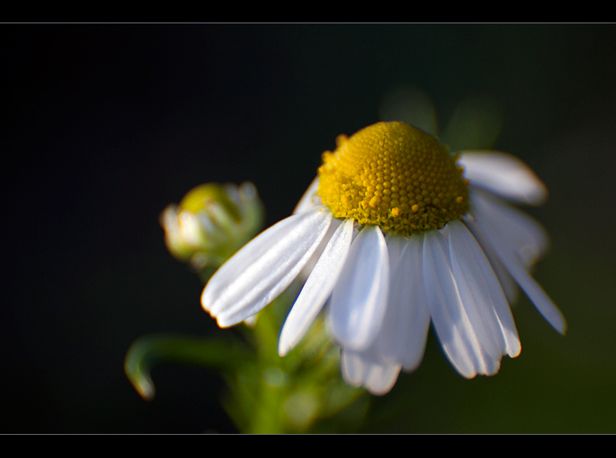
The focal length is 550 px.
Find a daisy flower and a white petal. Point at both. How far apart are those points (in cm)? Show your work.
Daisy flower: pixel (398, 256), depth ~ 2.9 cm
White petal: pixel (449, 309), depth ~ 2.8 cm
Gap in the image plane ~ 0.4 cm
Depth gap = 2.9 - 2.8 = 0.1 cm
Total distance = sqrt(gap in the image plane**2 + depth gap**2) = sqrt(0.4**2 + 0.1**2) = 0.4 cm
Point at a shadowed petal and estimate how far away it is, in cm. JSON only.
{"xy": [404, 304], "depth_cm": 2.8}
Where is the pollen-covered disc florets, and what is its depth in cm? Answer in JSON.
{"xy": [393, 179], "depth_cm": 3.0}
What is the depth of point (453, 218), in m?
0.031
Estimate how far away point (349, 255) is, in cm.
2.9
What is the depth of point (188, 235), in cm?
4.0
